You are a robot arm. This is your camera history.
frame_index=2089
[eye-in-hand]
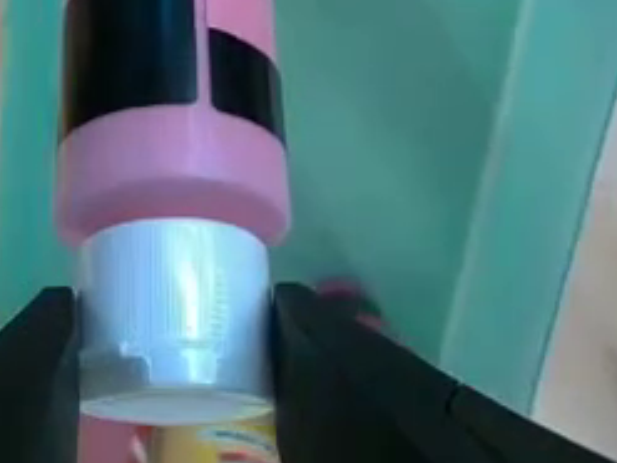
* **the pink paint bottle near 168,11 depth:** 10.8 cm
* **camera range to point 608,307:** 36.0 cm
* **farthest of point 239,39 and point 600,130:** point 600,130
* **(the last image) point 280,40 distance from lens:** 31.7 cm
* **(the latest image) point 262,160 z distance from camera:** 10.7 cm
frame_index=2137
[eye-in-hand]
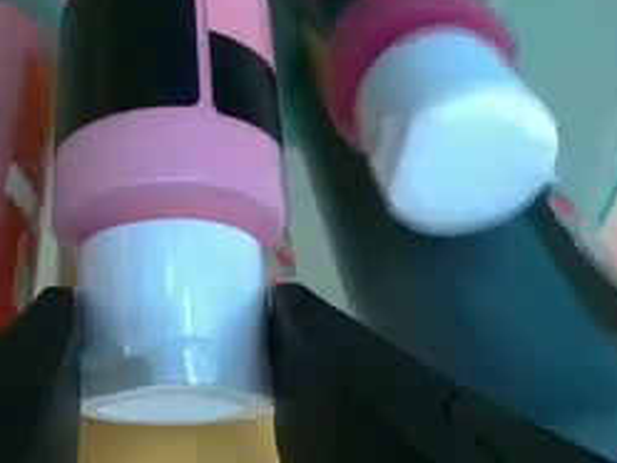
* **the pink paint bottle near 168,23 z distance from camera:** 10.9 cm
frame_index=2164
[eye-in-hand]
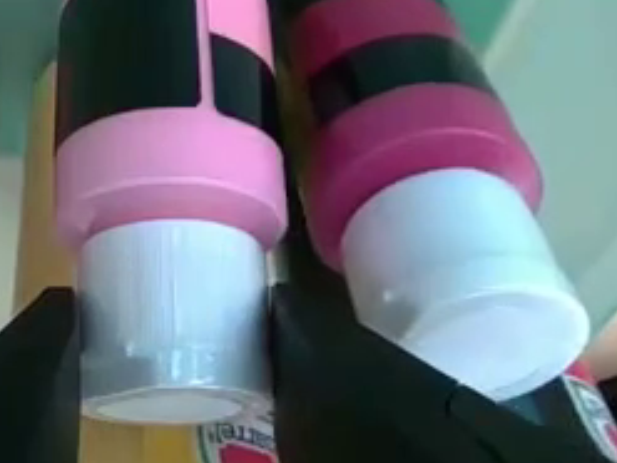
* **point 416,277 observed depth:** 10.8 cm
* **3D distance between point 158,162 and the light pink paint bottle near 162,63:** 1.5 cm
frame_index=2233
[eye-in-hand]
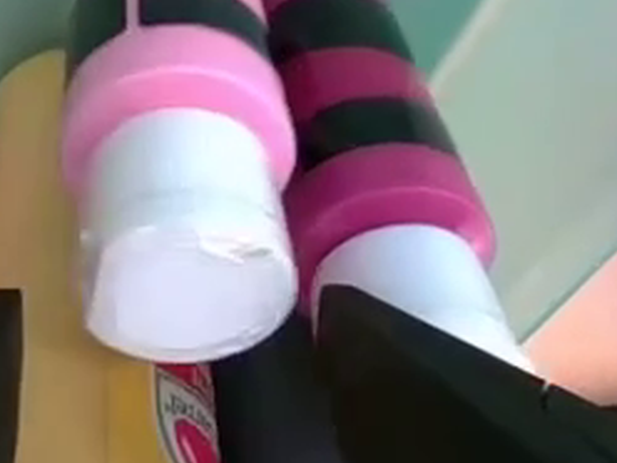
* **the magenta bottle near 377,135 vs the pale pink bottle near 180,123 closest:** the pale pink bottle
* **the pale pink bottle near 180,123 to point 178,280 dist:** 2.2 cm
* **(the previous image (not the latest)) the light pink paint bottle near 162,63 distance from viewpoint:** 10.5 cm
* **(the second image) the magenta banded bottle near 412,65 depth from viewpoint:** 13.7 cm
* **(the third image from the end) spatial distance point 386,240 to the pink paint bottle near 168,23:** 5.9 cm
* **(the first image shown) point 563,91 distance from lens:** 33.1 cm
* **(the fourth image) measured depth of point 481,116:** 22.2 cm
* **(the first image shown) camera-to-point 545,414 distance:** 37.2 cm
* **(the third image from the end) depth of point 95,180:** 10.1 cm
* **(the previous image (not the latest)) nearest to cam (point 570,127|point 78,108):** point 78,108
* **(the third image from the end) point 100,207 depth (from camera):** 10.0 cm
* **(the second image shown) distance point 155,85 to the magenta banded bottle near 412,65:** 4.9 cm
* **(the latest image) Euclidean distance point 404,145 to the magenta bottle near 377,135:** 0.5 cm
